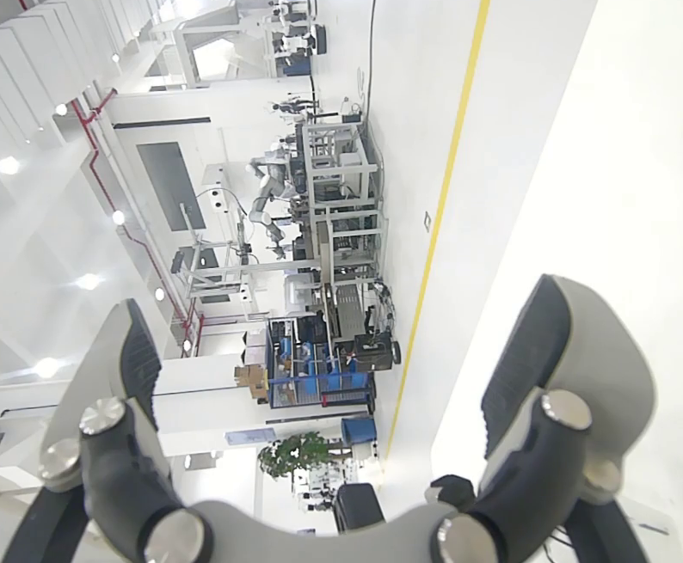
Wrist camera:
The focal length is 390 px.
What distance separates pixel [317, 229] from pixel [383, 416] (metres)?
Roughly 2.86 m.
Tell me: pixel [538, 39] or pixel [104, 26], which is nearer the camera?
Pixel [538, 39].
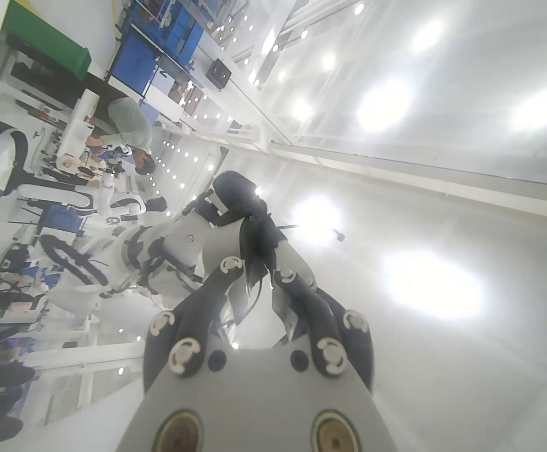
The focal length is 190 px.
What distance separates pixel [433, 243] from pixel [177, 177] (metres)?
Roughly 7.94 m.
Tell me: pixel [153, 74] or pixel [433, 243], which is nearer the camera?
Pixel [433, 243].
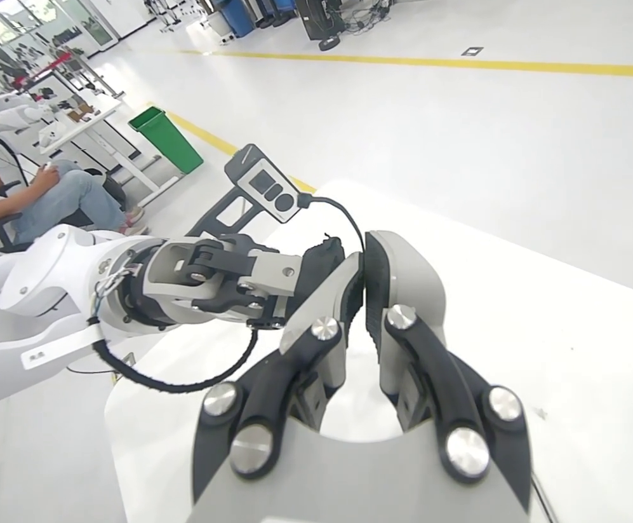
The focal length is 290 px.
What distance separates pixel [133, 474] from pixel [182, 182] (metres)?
Roughly 2.56 m.
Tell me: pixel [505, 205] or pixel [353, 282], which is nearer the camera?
Pixel [353, 282].
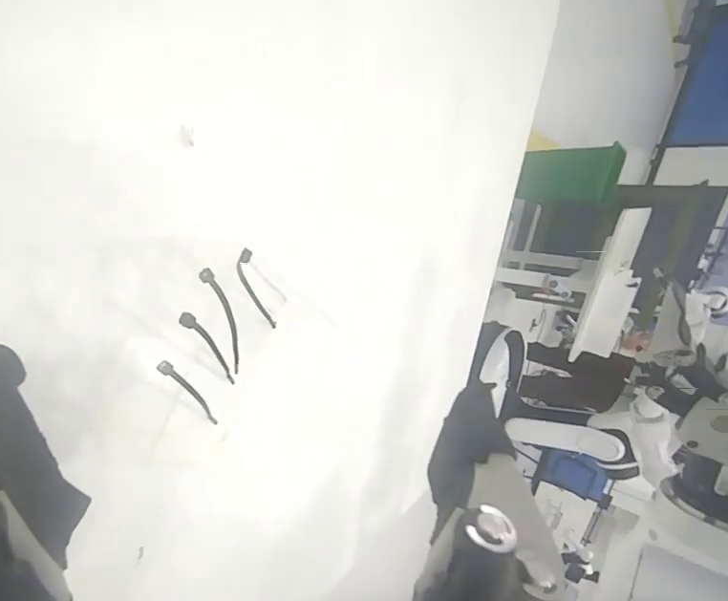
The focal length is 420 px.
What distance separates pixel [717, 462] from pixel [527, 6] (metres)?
Roughly 0.39 m.
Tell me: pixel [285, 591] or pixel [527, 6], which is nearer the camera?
Pixel [285, 591].
